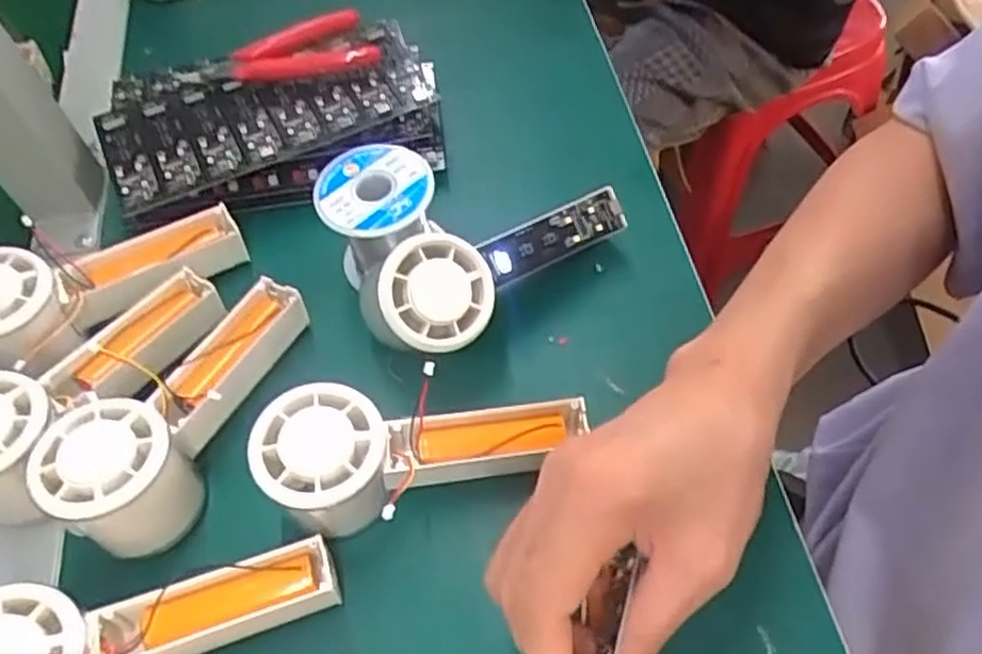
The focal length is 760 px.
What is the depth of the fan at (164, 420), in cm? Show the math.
Edges: (34, 502), (308, 312)
Real size parallel to the image plane ~ 16.6 cm
Size in pixels = sqrt((308 - 34)**2 + (502 - 312)**2) = 333 px
Depth = focal length * real size / size in pixels = 760 * 16.6 / 333 = 37.9 cm
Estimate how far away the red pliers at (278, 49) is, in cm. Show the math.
Edges: (172, 74), (359, 26)
Real size parallel to the image plane ~ 12.3 cm
Size in pixels = sqrt((359 - 172)**2 + (74 - 26)**2) = 193 px
Depth = focal length * real size / size in pixels = 760 * 12.3 / 193 = 48.4 cm
